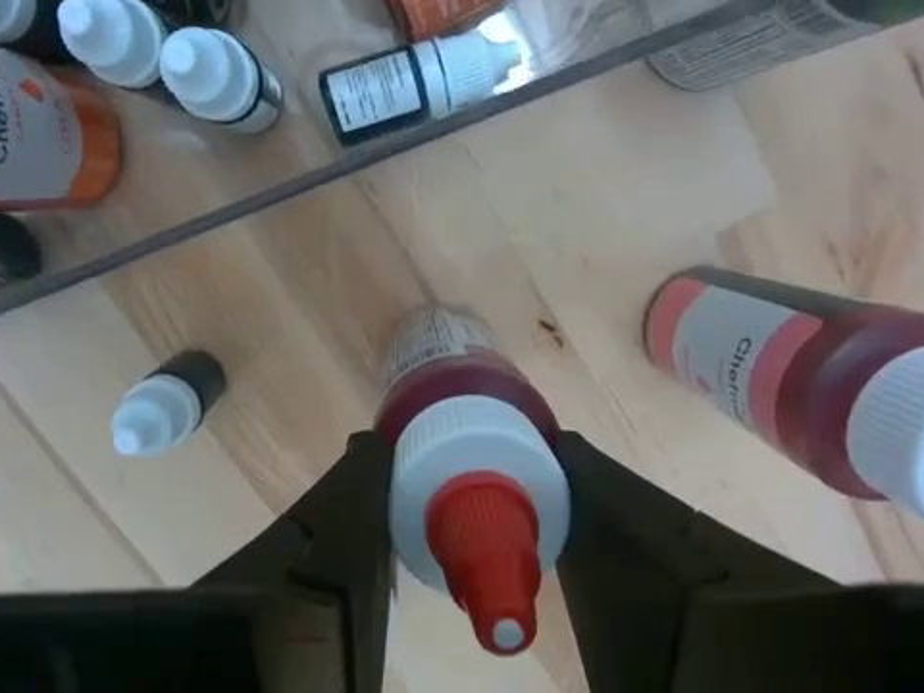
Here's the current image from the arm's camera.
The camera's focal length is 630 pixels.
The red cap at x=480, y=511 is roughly 12 mm across.
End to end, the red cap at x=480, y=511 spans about 22 mm.
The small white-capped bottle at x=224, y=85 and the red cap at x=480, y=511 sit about 99 mm from each other.
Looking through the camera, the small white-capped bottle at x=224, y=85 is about 125 mm away.
